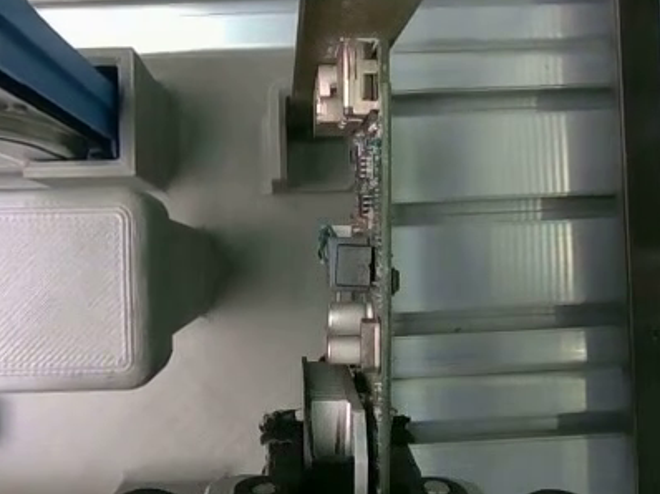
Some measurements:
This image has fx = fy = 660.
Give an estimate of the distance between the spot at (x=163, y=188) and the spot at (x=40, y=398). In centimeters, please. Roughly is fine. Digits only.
9
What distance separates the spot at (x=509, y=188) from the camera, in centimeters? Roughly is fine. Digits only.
24
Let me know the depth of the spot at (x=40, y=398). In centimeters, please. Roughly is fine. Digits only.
22
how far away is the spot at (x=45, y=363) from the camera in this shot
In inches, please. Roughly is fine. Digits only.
3
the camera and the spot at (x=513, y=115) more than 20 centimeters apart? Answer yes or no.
Yes
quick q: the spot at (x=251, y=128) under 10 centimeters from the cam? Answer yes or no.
No
